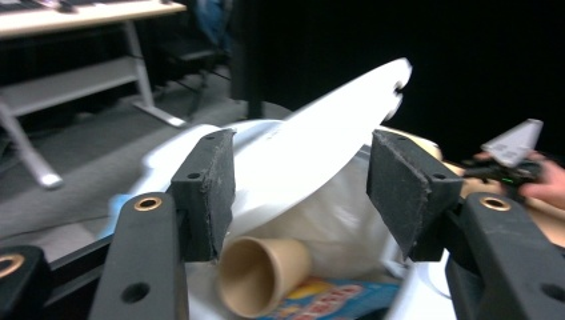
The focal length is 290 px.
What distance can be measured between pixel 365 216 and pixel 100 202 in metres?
1.459

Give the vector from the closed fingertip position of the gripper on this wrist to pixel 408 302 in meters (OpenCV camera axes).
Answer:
(0.050, 0.066, 0.026)

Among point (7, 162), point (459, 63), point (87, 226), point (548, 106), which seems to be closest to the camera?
point (548, 106)

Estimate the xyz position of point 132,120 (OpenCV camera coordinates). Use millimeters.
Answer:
(-1035, -274, 1987)

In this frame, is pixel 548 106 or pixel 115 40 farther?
pixel 115 40

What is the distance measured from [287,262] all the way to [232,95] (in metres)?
1.798

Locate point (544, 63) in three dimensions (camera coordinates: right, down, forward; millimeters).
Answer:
(806, -299, 885)

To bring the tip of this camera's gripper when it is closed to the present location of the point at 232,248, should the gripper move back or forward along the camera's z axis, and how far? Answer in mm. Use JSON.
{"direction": "forward", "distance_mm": 174}

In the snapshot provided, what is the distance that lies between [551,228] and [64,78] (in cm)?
210.5

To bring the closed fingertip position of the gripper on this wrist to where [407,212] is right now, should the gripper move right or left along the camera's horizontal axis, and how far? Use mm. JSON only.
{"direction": "right", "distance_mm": 27}

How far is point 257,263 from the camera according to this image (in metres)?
0.307

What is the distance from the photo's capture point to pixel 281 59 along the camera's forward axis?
5.436ft

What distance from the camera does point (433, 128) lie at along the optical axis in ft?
3.900

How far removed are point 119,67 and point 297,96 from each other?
117.8cm

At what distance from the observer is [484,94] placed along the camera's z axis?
1019 mm

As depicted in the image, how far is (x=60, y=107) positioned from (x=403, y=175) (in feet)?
7.390

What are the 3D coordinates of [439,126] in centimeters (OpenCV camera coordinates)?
(63.5, -14.0, 117.0)

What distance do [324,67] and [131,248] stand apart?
151.3cm

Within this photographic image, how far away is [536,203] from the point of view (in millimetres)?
568

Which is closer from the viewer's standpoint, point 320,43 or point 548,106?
point 548,106

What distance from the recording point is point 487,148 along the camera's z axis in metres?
0.514

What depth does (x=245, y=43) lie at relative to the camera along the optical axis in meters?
1.698

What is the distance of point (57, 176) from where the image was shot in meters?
1.445

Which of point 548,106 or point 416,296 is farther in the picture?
point 548,106

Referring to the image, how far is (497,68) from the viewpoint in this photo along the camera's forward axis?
967 mm

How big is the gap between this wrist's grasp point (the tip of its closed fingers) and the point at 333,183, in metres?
0.175

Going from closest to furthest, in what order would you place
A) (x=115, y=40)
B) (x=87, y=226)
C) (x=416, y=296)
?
1. (x=416, y=296)
2. (x=87, y=226)
3. (x=115, y=40)
